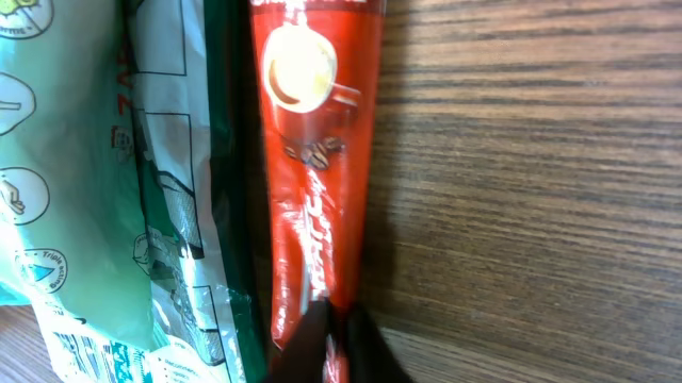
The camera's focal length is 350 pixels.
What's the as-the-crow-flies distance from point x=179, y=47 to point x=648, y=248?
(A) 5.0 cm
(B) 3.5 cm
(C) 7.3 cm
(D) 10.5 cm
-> (D)
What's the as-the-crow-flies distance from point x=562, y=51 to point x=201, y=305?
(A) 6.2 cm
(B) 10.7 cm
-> (B)
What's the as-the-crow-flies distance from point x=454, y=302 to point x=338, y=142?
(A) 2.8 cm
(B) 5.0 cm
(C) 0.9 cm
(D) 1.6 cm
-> (B)
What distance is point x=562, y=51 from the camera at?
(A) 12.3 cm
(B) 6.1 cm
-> (B)
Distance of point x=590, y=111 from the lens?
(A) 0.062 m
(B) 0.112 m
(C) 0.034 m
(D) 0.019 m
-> (A)
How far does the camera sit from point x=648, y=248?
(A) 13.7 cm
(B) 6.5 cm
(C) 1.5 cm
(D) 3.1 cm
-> (B)
